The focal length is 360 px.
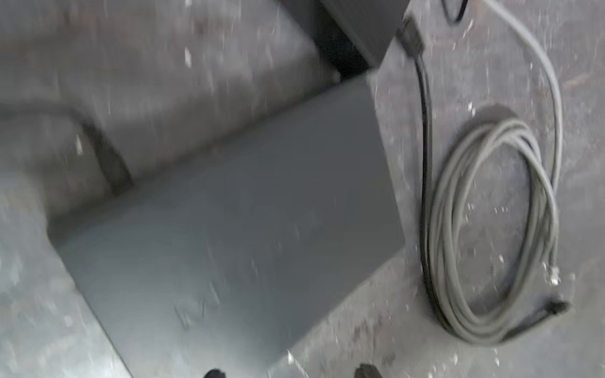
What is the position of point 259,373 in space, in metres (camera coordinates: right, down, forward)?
(-0.021, 0.084, 0.176)

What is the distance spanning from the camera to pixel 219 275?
15.8 centimetres

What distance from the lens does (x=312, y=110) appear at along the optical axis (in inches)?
6.95

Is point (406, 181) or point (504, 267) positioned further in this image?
point (504, 267)

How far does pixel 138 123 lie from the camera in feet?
0.503

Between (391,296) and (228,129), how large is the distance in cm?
16.9

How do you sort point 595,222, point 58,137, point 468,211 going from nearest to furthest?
1. point 58,137
2. point 468,211
3. point 595,222

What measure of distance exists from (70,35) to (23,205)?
0.208 ft

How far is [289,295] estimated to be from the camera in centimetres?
18.2

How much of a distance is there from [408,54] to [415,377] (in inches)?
9.18

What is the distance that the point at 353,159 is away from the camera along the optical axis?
197 millimetres

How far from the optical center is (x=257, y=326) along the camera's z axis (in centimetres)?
17.3

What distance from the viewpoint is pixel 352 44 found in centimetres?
18.0

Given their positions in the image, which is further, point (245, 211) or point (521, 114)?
point (521, 114)

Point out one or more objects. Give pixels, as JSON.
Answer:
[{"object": "grey cable coil", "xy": [496, 237]}]

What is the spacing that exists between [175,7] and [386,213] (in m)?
0.151

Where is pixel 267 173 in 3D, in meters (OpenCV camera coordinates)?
(-0.016, -0.007, 0.166)

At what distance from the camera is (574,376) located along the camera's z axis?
53.0cm
